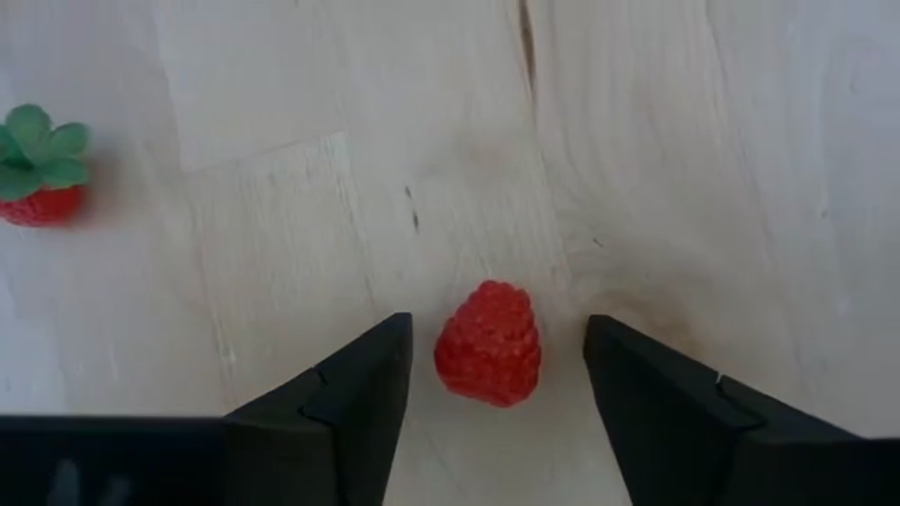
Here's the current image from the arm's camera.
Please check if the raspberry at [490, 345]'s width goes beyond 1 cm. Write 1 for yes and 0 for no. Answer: 1
